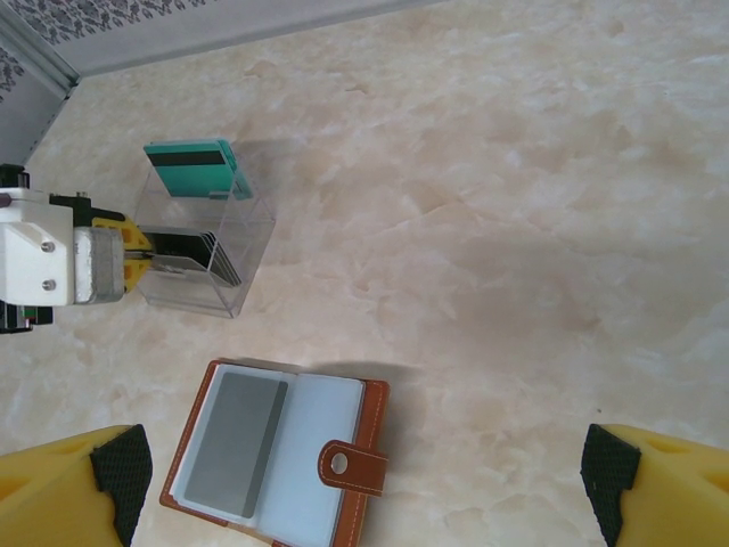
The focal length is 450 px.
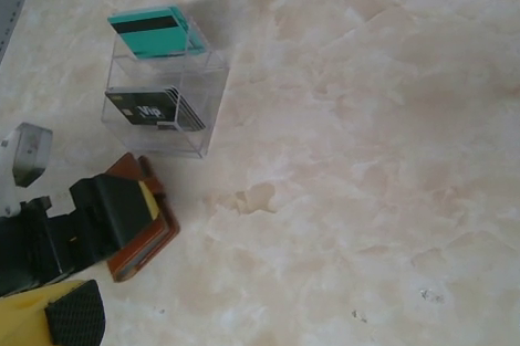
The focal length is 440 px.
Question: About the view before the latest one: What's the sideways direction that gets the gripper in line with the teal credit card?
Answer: left

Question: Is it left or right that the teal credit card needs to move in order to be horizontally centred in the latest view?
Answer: right

